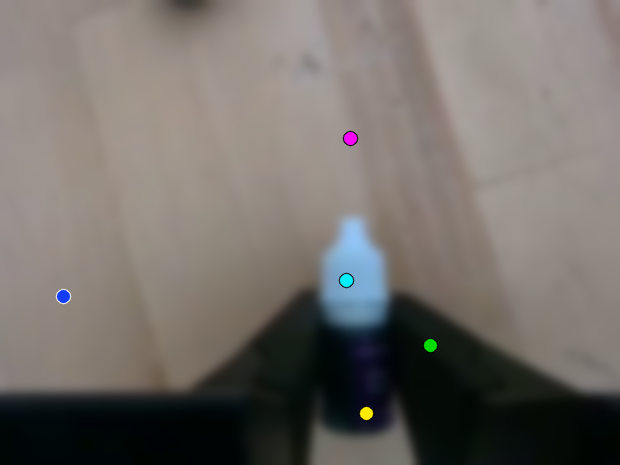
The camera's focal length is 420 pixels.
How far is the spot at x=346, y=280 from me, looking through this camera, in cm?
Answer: roughly 9.3 centimetres
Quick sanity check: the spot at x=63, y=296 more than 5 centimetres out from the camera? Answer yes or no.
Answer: yes
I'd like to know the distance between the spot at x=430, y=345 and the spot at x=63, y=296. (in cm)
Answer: roughly 9.5 centimetres
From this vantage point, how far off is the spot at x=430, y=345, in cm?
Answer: roughly 7.4 centimetres
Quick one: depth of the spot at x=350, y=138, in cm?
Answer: roughly 11.0 centimetres
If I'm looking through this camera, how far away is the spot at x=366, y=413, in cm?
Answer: roughly 8.7 centimetres
